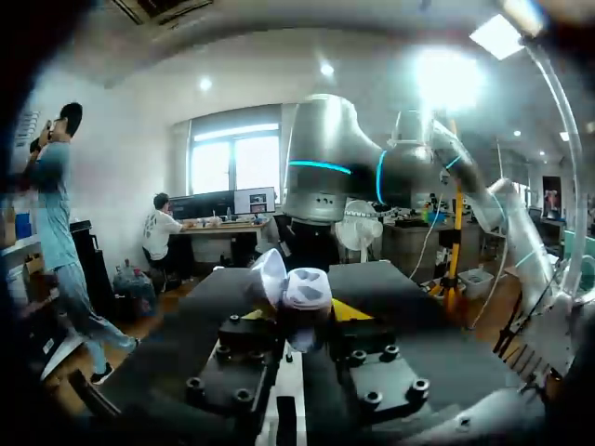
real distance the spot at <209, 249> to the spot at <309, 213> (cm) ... 294
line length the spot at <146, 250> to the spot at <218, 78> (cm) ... 230
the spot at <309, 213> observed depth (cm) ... 26
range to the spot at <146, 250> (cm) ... 175
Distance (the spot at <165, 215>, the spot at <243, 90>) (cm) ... 192
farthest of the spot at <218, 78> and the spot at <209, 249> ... spot at <209, 249>
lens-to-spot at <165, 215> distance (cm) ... 186
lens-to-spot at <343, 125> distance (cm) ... 24
